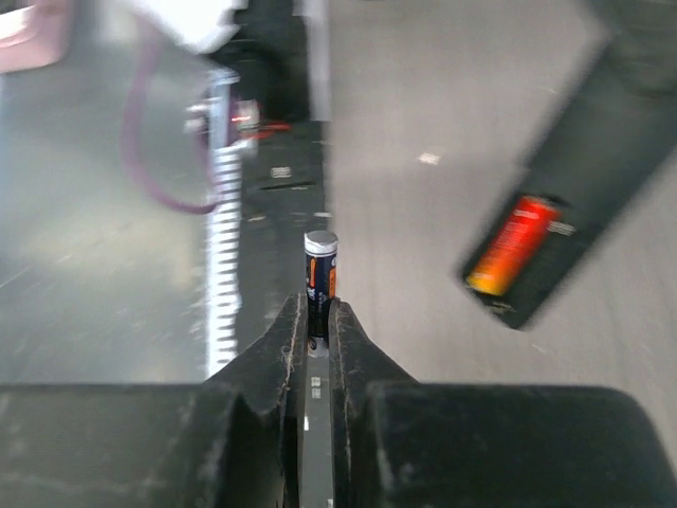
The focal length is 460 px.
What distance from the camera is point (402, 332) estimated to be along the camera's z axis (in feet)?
1.35

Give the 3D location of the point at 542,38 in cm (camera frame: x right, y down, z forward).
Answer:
(19.8, -21.0, 44.7)

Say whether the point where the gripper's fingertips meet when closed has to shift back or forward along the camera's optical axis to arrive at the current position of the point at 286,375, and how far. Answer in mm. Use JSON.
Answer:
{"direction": "back", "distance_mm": 66}

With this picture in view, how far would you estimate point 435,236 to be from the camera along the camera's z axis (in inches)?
16.76

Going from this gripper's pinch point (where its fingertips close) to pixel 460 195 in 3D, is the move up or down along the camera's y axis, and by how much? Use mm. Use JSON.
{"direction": "up", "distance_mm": 72}

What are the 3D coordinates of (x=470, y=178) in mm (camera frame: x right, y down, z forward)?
(123, -71, 431)

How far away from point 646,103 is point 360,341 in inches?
4.09

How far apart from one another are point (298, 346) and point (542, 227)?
104 millimetres

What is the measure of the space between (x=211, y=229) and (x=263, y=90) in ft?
0.51

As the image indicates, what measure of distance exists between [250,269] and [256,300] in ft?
0.11

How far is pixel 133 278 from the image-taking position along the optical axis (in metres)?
0.49

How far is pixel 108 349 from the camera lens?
1.558ft

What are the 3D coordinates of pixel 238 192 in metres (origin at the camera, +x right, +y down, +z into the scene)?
(-0.107, -0.066, 0.484)

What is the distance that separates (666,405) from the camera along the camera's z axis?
352 mm

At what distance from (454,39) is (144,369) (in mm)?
463

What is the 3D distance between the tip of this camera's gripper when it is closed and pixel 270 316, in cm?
30.2

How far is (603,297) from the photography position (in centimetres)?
38.0

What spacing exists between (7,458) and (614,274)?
432 millimetres

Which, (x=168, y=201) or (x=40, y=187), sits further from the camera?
(x=40, y=187)

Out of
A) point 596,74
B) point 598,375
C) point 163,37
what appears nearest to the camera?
point 596,74

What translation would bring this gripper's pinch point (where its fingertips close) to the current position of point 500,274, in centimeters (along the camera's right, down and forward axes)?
(6.8, -0.9, 2.6)

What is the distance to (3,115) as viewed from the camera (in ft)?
1.97

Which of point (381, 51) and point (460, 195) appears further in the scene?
point (381, 51)

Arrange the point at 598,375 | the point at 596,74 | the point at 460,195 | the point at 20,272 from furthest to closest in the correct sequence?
the point at 20,272 → the point at 460,195 → the point at 598,375 → the point at 596,74

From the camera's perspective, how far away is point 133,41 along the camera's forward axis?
576 mm

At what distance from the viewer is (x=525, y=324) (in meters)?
0.18

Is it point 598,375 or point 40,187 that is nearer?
point 598,375
